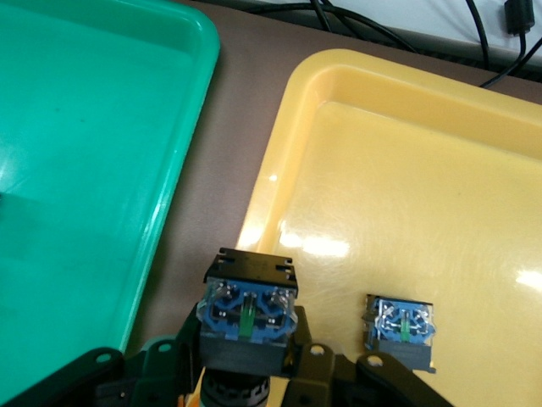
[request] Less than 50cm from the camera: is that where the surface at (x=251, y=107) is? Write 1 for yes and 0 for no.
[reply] 1
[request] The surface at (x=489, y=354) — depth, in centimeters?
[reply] Maybe 22.3cm.
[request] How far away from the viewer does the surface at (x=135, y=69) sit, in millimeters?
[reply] The camera is 242mm from the surface at (x=135, y=69).
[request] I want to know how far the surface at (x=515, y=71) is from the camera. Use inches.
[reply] Estimated at 10.4in.
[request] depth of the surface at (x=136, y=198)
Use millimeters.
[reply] 228mm or so.
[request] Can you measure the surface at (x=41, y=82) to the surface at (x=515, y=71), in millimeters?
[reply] ~369mm
